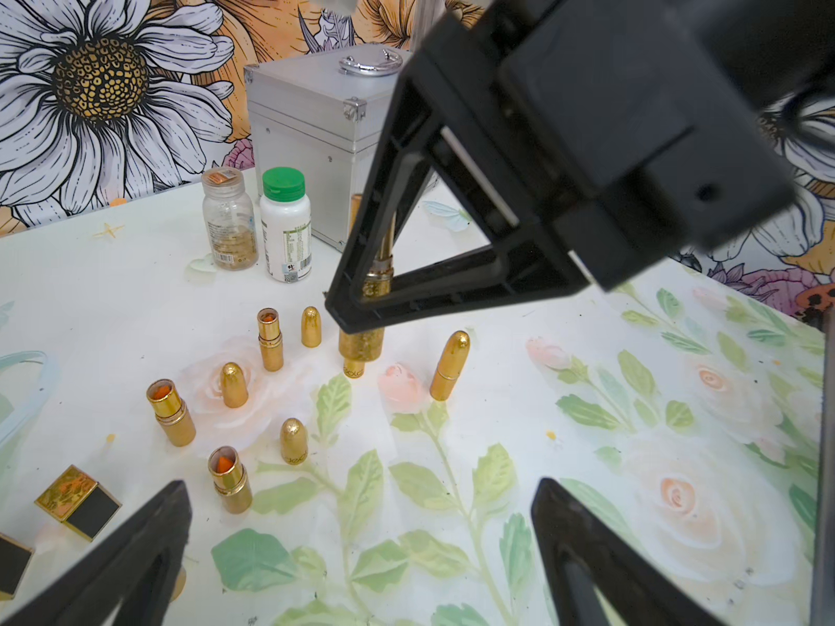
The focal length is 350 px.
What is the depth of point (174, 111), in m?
0.493
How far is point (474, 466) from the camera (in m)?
0.277
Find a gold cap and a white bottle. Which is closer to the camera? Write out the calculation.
Gold cap: pixel (294, 431), depth ≈ 24.6 cm
White bottle: pixel (284, 205), depth ≈ 34.1 cm
Depths: 24.6 < 34.1
Closer to the camera: gold cap
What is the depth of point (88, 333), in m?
0.330
